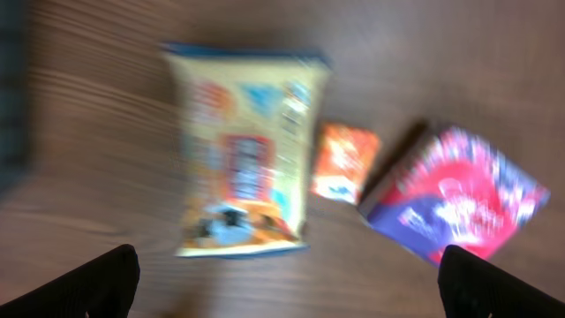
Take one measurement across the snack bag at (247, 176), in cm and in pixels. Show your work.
Real span ≈ 20.5 cm
Opposite edges: (247, 51), (247, 253)
Span in the image = 253 - 51 = 202 px
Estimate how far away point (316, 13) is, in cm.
26.5
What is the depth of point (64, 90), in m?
0.286
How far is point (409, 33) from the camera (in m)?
0.270
